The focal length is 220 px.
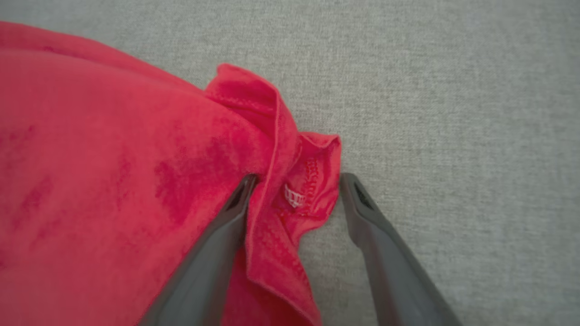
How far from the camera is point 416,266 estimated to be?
0.06 meters

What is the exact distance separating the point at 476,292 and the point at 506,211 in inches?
1.38

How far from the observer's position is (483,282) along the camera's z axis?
0.08 metres

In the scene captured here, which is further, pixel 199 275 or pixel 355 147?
pixel 355 147

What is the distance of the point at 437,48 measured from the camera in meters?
0.11

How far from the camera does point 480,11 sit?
0.384 feet

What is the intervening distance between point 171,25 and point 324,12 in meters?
0.09

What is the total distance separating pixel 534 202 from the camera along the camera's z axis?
0.09 metres

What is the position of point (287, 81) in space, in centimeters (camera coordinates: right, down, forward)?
(-0.2, -4.1, 11.4)

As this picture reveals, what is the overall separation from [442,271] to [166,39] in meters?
0.18

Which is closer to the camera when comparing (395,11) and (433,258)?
(433,258)

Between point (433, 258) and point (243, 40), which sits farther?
point (243, 40)

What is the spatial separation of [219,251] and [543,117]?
0.488 feet

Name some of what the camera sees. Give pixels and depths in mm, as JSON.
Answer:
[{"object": "bunched red hem", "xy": [308, 185], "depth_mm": 95}]

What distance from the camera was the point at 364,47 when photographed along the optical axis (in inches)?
4.54

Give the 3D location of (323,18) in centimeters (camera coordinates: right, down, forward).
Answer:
(1.8, -7.9, 12.3)

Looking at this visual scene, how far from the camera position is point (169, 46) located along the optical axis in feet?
0.42

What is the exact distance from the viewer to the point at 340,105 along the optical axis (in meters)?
0.11
